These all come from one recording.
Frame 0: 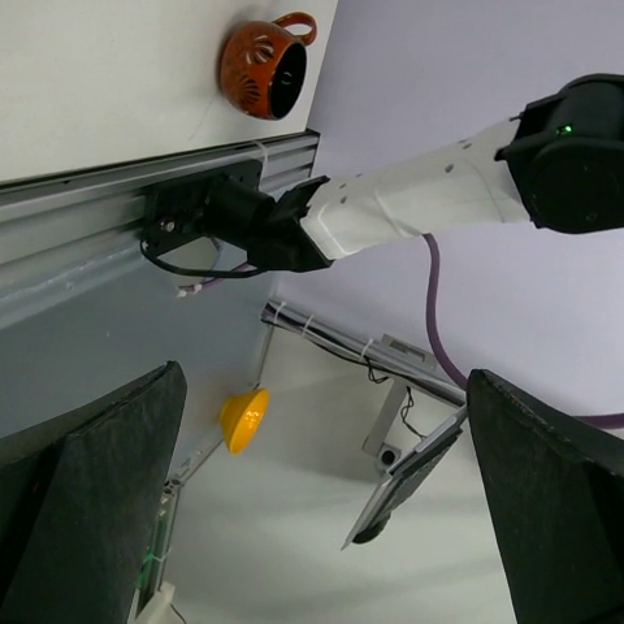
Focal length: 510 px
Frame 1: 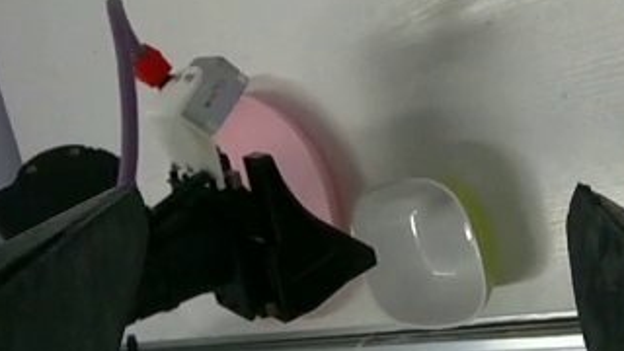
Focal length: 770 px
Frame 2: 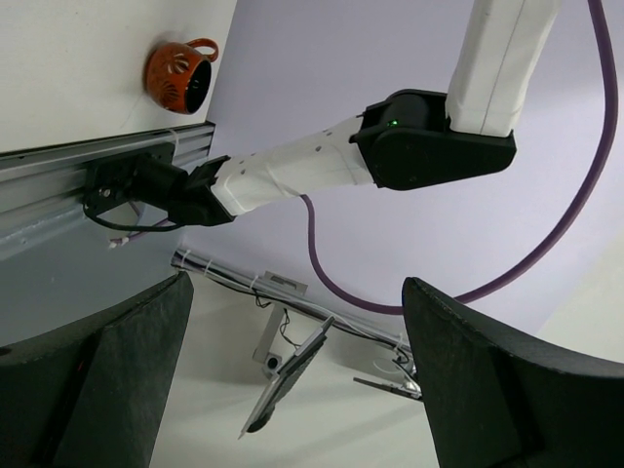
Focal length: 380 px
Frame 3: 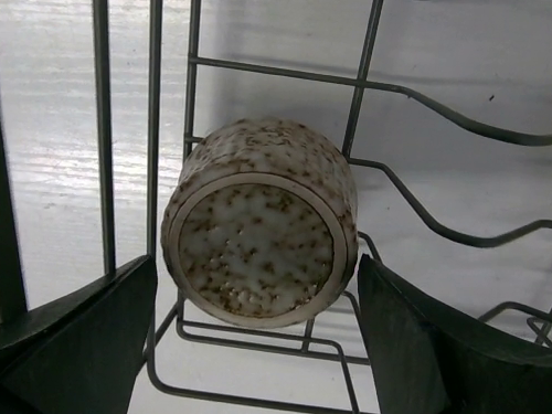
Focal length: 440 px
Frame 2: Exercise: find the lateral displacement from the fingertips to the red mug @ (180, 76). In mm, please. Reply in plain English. To line the gripper up with the red mug @ (180, 76), it needs to move 150mm left.
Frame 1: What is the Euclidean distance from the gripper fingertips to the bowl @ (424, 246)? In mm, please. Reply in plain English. Distance from the fingertips to the bowl @ (424, 246): 429mm.
